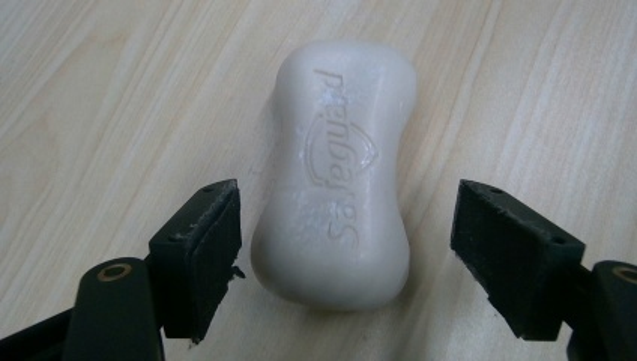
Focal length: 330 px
(1) What's the distance between the surface at column 172, row 20 and the soap at column 338, row 169? Tell me briefly.
Solution: It's about 4.8 inches.
(2) How far would I have to move to get from the surface at column 347, row 91 to the surface at column 526, row 137 in a straight line? Tell me briefly.
Solution: Around 3.0 inches.
(3) How far is the surface at column 377, row 196 from where the picture was taken? Tell me briefly.
Solution: The surface at column 377, row 196 sits about 3.9 inches away.
(4) What's the distance from my viewpoint to the soap at column 338, row 169? Tell me briefly.
Solution: I'd estimate 3.9 inches.
